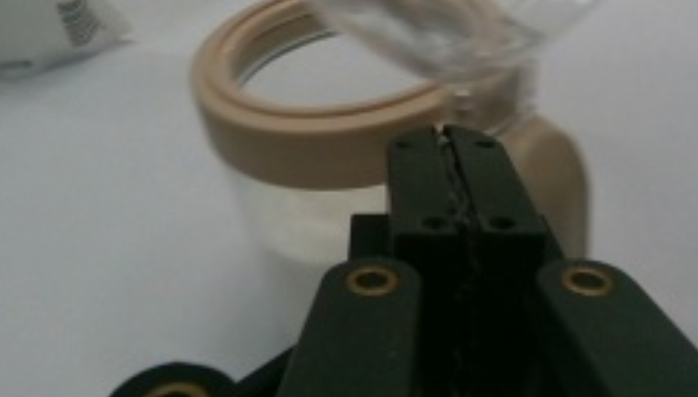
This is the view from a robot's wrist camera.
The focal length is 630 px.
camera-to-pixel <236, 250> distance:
10 inches.
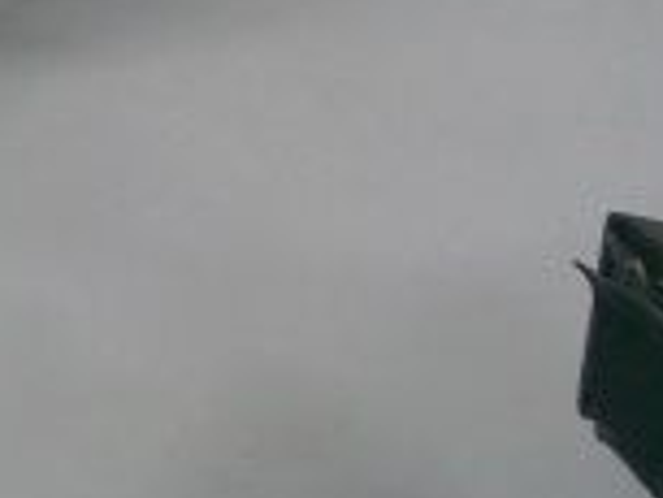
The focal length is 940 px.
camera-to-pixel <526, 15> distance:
9 inches.
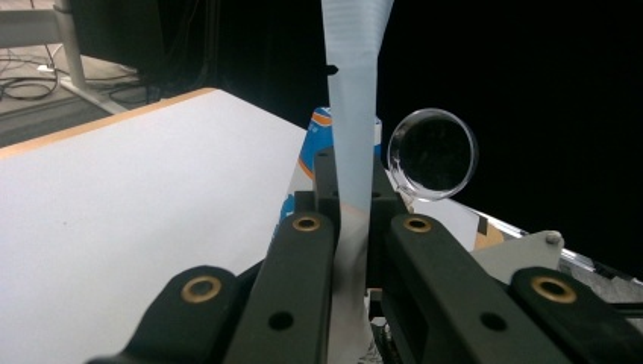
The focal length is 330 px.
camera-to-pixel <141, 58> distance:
68 inches.
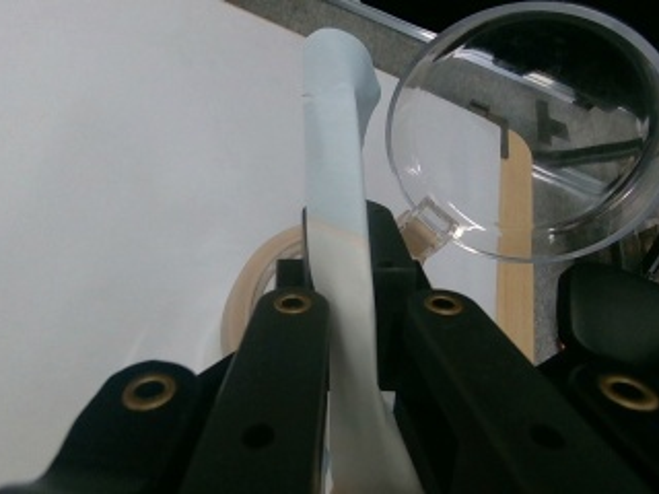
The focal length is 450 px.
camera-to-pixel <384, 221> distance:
4 inches.
